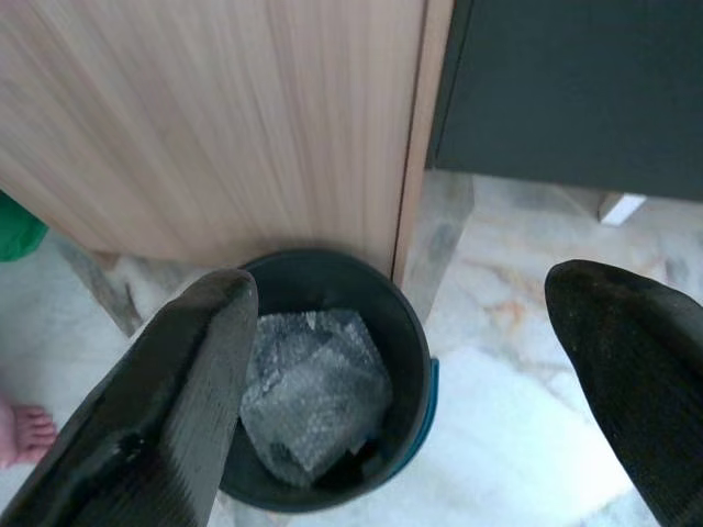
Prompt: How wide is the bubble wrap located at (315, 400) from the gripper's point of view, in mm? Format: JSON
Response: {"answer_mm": 207}

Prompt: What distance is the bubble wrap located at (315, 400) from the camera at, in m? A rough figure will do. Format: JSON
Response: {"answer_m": 0.63}

